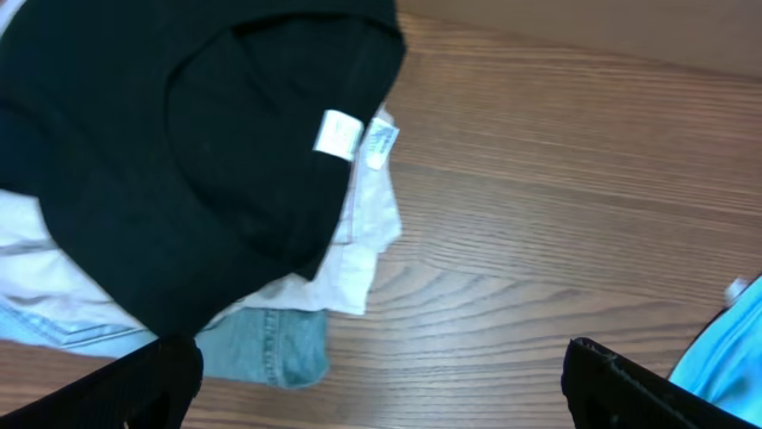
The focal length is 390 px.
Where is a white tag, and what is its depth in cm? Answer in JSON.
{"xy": [339, 132], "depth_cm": 23.2}
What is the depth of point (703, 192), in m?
0.370
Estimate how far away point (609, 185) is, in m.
0.361
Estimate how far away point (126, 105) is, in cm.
20.0
